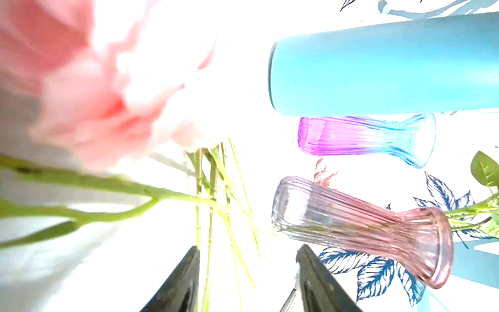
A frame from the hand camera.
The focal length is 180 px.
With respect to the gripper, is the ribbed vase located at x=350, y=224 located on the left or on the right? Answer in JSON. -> {"result": "right"}
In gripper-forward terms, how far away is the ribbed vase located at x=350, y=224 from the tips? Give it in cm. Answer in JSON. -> {"result_cm": 12.4}
